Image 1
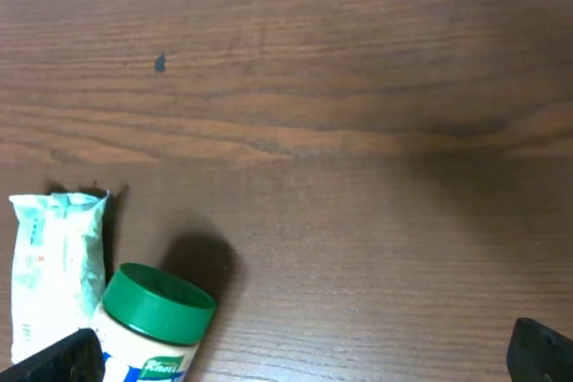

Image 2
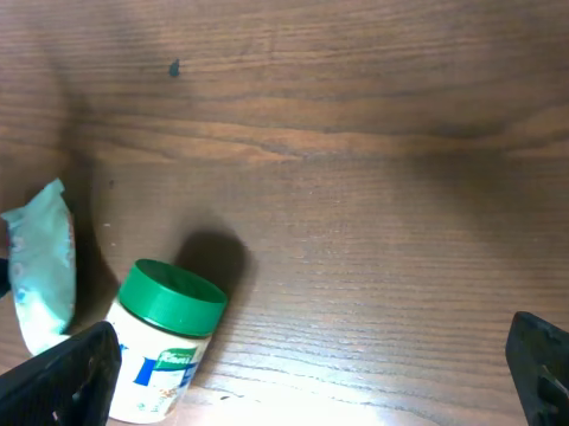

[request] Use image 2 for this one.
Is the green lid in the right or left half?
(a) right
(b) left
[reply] (b) left
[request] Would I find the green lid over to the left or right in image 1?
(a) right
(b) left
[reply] (b) left
